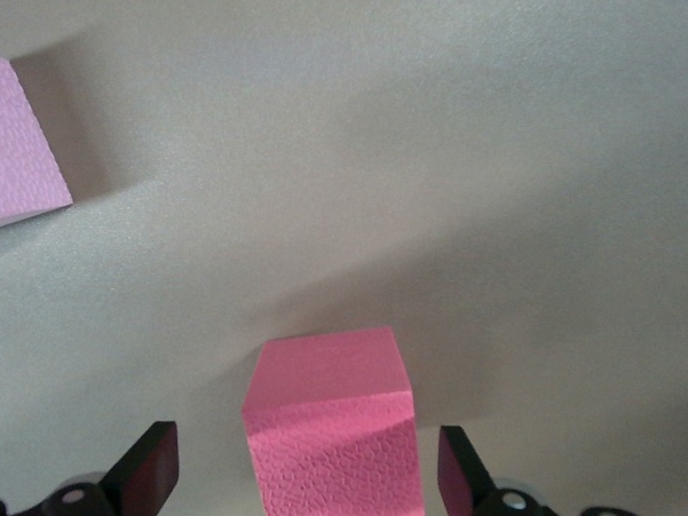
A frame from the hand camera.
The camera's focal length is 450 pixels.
Relative to the jaws, the side-to-side position of the pink block near 329,406 is 0.8 cm right.
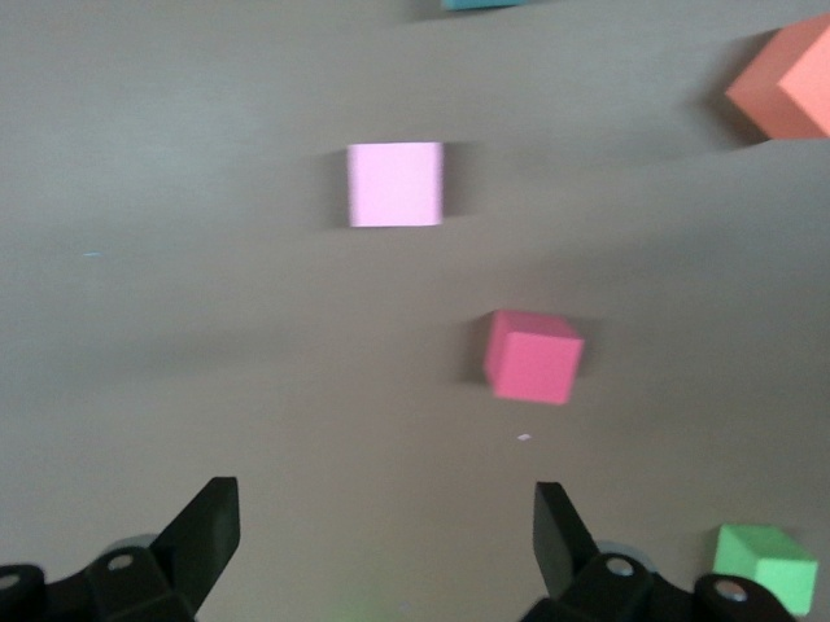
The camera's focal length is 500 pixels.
Relative to the jaws, the side-to-side position of the pink block near 534,350 is 10.5 cm right.
